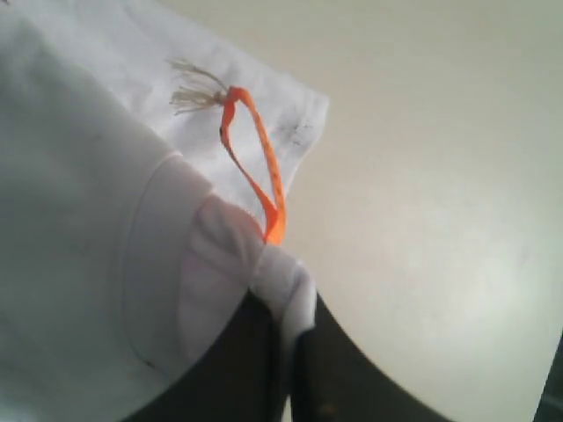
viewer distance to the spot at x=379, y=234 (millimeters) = 367
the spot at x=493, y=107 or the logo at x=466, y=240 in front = Not visible
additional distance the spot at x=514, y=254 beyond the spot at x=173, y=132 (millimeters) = 144
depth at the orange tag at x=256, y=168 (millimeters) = 311
